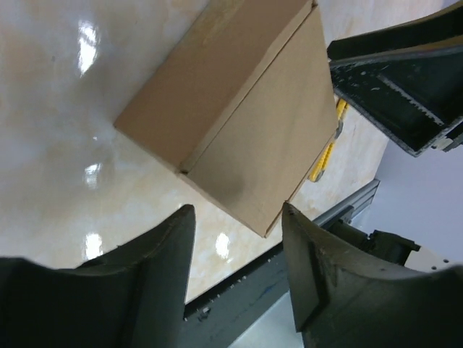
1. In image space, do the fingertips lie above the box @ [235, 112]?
no
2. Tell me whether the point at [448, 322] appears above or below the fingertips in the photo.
below
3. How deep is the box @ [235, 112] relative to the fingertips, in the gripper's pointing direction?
about 0.019 m
